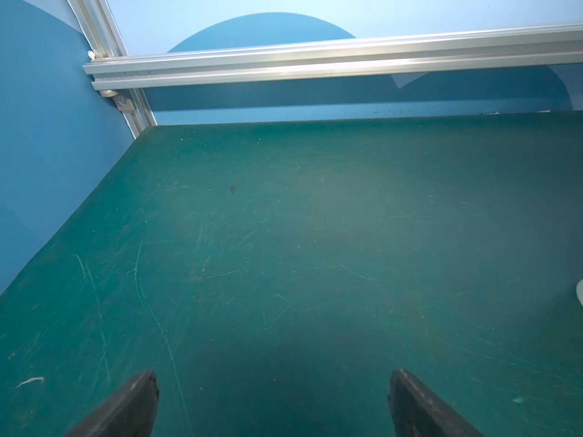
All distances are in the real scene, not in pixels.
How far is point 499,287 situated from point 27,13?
51.0cm

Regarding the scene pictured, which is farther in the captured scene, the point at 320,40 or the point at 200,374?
the point at 320,40

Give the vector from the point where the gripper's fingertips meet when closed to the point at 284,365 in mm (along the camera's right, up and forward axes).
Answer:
(2, -34, 62)

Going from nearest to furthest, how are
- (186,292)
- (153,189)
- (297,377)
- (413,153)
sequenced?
(297,377)
(186,292)
(153,189)
(413,153)

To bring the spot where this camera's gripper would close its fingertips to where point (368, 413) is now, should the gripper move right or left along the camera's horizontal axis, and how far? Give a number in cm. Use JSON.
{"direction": "right", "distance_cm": 5.0}

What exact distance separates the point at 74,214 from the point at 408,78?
447mm

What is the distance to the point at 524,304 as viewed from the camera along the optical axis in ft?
0.589

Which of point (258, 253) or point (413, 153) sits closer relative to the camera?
point (258, 253)

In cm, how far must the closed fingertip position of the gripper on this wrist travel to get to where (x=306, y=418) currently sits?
6.9

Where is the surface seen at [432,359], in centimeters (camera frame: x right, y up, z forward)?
(8.8, -8.3, 15.6)

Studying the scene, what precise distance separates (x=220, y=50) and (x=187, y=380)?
0.351m

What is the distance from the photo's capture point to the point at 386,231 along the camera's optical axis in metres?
0.227

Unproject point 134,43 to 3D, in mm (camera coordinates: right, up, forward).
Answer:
(-225, 232, 347)

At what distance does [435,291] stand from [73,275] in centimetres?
30.4

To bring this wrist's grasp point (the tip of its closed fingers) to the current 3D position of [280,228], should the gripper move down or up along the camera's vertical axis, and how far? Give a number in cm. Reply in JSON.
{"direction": "up", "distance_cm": 4.6}

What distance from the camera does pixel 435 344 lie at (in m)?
0.162

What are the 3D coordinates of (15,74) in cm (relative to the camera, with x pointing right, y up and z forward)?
(-28.8, 14.1, 24.2)

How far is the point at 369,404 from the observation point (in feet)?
0.458

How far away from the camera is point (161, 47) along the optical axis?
35.0cm

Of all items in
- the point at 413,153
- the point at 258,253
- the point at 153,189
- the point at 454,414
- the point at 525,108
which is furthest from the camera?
the point at 525,108

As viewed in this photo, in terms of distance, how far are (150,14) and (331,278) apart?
0.394 meters

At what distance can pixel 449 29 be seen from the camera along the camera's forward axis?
0.328 metres

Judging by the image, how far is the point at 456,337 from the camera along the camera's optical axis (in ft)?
0.540

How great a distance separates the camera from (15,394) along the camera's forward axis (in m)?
0.142

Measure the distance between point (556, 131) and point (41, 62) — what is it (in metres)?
0.603

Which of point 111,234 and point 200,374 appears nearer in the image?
point 200,374

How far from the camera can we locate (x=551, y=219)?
23.1cm
